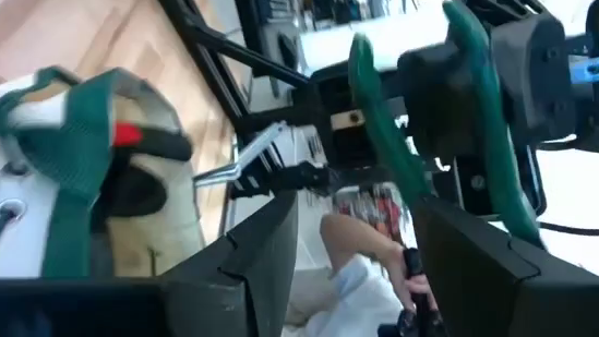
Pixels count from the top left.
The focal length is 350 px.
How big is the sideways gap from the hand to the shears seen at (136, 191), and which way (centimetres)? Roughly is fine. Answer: left by 12 centimetres
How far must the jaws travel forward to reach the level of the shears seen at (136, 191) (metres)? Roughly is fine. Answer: 0.08 metres
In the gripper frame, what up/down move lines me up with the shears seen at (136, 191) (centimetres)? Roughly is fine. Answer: down by 4 centimetres
